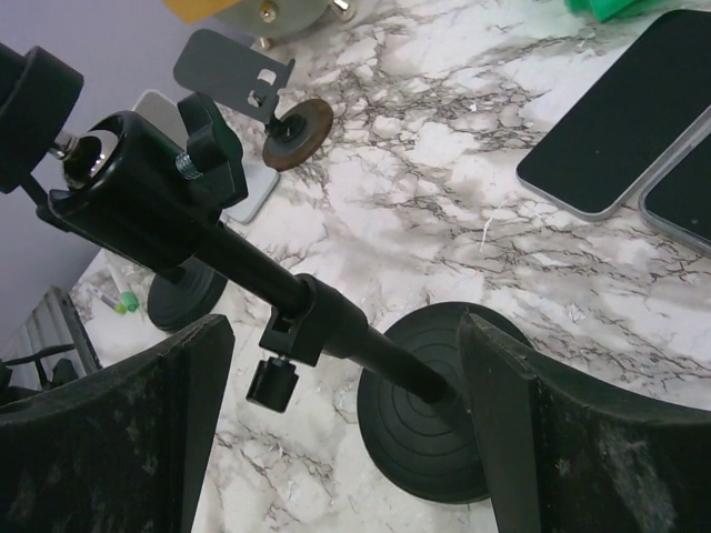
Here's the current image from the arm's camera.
Q1. Is pixel (209, 90) nearer to the point the photo was taken from than pixel (563, 183)? Reply YES or NO.
A1. NO

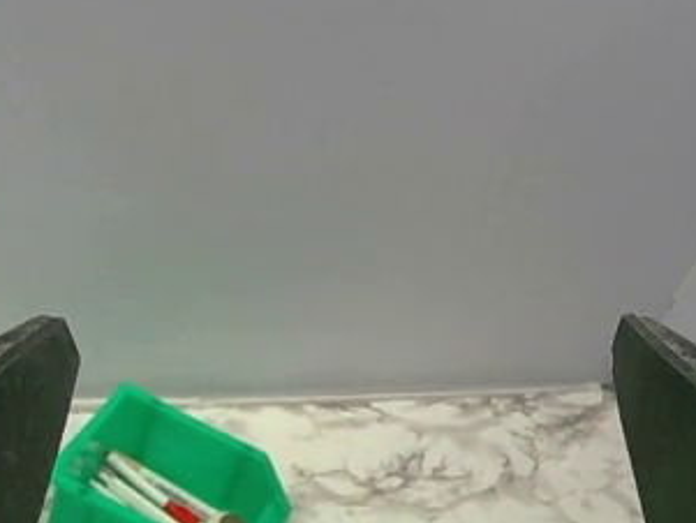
Q2. Is pixel (368, 70) nearer to the point the photo was taken from than pixel (685, 221)? Reply YES or NO.
A2. YES

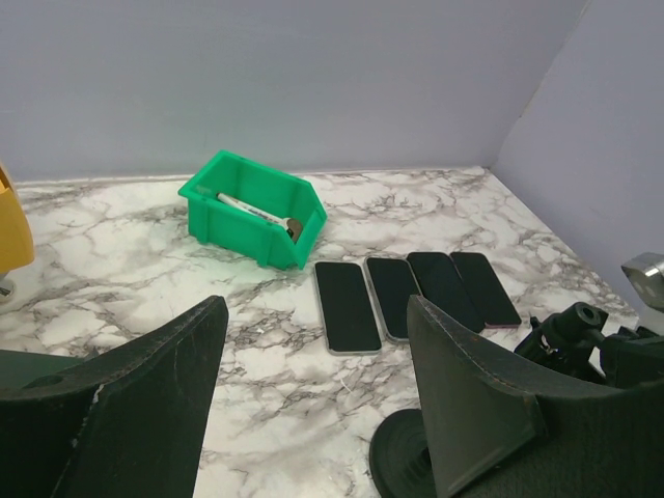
Q3. Is pixel (180, 288) nearer to the point the photo was taken from than pixel (341, 187)? Reply YES or NO.
A3. YES

